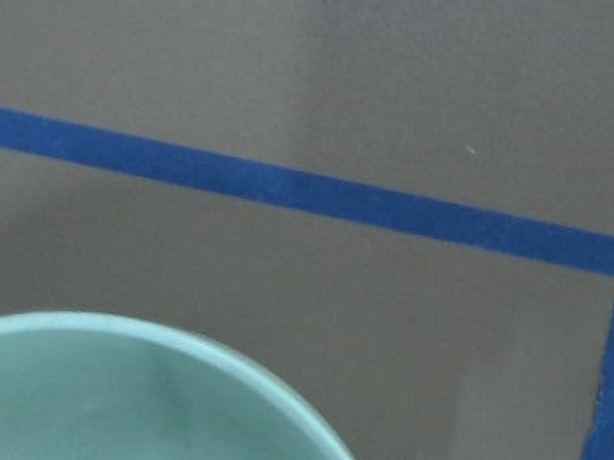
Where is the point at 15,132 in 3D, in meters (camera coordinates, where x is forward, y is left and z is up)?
(0.195, 0.075, 0.025)

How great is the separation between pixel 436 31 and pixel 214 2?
5.7 centimetres

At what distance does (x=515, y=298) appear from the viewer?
19.0 cm

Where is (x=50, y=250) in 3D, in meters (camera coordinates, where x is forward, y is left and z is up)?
(0.196, 0.067, -0.005)

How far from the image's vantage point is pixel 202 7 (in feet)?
0.63

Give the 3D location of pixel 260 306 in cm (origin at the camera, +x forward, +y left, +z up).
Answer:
(19.4, 1.2, -2.0)

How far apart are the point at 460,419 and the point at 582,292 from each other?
46 mm

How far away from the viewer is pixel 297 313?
19.4 centimetres

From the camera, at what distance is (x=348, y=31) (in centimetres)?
18.9

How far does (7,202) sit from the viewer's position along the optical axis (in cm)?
19.6

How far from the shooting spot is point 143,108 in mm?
193

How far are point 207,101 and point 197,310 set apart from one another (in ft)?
0.18

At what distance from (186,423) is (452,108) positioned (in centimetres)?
10.5

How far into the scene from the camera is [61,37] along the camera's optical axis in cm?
19.3

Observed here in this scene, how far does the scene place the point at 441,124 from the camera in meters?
0.19

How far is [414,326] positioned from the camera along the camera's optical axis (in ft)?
0.63

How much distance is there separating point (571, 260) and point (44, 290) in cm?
13.7

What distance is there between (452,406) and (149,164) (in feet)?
0.33
